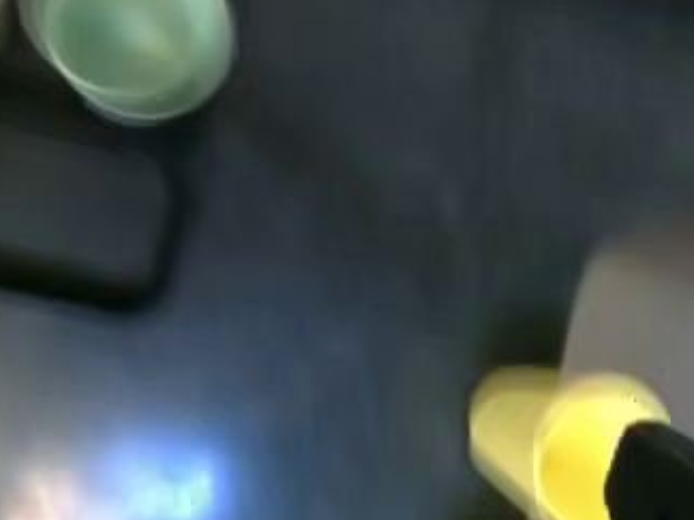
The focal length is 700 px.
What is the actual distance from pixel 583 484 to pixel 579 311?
0.408 ft

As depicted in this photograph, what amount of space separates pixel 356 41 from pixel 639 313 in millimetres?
248

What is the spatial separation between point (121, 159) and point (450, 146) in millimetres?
191

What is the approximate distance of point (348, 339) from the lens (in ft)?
1.287

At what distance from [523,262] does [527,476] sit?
0.453 ft

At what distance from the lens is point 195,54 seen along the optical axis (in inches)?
10.93

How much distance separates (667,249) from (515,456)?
0.662 ft

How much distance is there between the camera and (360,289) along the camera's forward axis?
39.5 cm

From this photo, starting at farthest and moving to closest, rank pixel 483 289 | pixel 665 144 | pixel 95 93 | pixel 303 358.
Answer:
1. pixel 665 144
2. pixel 483 289
3. pixel 303 358
4. pixel 95 93

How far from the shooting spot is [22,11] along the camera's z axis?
1.071 ft

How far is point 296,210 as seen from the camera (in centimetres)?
38.0

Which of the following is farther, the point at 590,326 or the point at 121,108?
the point at 590,326

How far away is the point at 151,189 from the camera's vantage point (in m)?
0.351

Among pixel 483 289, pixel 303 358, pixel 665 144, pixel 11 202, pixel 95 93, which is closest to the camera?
pixel 95 93

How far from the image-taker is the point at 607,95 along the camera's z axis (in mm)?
461

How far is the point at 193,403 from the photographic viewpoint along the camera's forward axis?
0.359 metres

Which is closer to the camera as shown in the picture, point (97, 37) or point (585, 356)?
point (97, 37)

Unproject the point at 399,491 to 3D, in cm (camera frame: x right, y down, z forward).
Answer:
(2.8, 13.0, 40.3)

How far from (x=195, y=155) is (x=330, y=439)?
0.565 ft

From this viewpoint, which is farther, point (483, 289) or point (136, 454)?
point (483, 289)

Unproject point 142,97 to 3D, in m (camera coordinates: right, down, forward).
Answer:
(-0.082, -0.066, 0.270)

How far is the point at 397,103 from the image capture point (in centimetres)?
40.5

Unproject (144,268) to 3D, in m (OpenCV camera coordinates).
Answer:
(-0.105, 0.004, 0.349)
